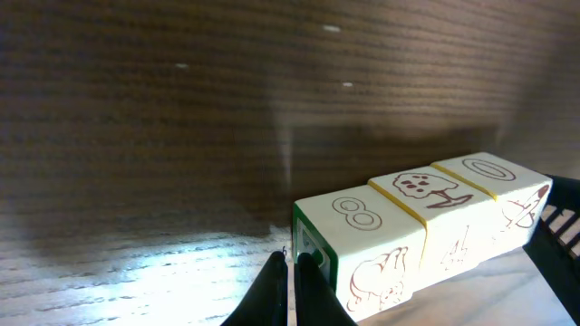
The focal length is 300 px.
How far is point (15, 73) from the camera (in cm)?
6.4
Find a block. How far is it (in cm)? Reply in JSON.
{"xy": [361, 236], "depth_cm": 8.5}
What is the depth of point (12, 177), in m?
0.07
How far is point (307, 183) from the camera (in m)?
0.10
